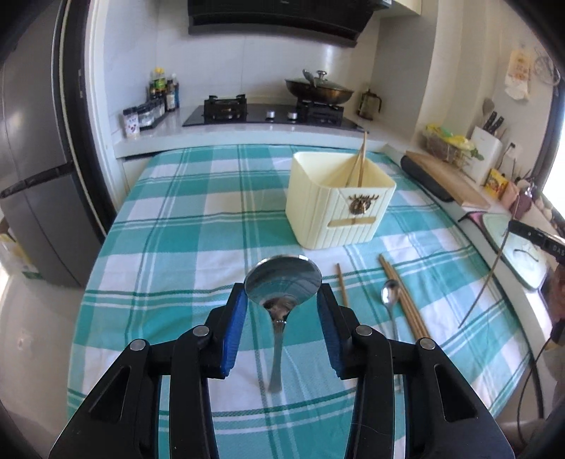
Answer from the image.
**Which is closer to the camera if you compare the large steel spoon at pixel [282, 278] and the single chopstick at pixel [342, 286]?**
Should be the large steel spoon.

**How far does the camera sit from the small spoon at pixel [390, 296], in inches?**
It's 11.6 in away.

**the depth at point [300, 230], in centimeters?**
I'd say 36.2 cm.

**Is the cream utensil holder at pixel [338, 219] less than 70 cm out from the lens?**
yes

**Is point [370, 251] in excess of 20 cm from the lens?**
yes

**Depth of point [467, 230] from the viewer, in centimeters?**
It's roughly 42.8 cm from the lens.

